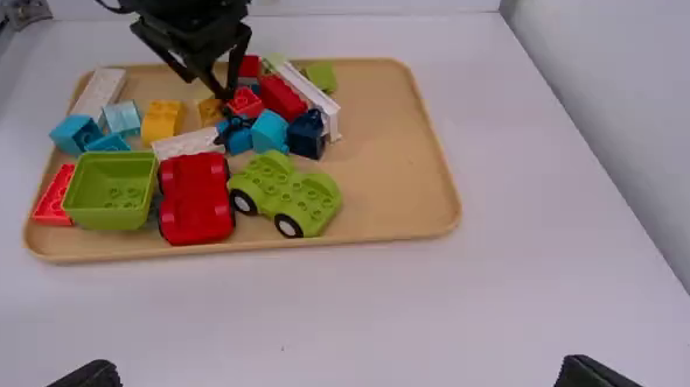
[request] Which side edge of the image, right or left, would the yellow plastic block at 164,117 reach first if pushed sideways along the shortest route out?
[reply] Left
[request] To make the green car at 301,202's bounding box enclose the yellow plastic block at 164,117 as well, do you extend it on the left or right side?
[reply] Left
